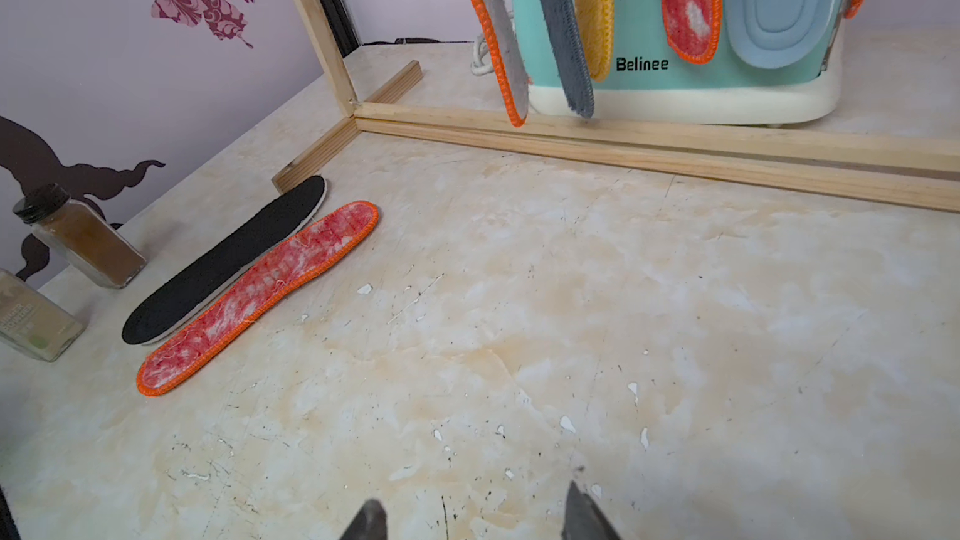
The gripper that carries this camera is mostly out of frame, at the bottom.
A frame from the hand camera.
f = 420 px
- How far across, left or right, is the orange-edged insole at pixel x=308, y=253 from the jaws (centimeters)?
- 16.1 cm to the left
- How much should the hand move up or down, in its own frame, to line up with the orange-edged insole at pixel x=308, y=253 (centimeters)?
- 7.0 cm down
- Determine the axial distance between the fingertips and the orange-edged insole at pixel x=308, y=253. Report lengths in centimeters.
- 30.4 cm
